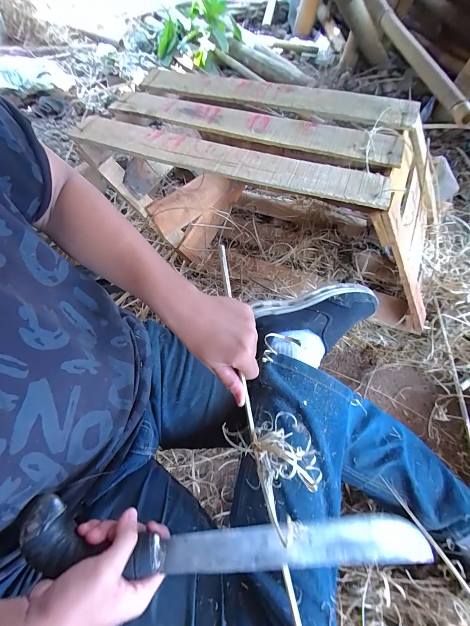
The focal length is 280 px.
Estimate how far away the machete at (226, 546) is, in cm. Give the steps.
Edges: (19, 535), (426, 538)
True size ≈ 38.6 cm
Size in pixels = √((426 - 19)² + (538 - 535)²) = 407 px
Depth = focal length × true size / size in pixels = 280 × 38.6 / 407 = 26.6 cm
